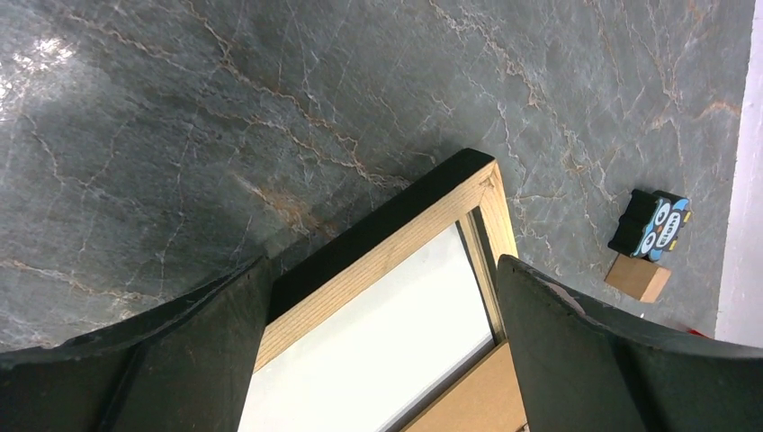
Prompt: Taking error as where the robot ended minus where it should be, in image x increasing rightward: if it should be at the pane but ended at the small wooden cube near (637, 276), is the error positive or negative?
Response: Positive

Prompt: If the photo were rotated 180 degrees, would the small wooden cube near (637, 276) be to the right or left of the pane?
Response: Left

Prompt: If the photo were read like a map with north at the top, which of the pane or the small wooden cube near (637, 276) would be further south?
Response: The pane

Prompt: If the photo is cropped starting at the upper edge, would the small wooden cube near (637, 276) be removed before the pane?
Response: Yes

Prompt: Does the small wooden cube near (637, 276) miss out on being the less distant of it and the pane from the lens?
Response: Yes

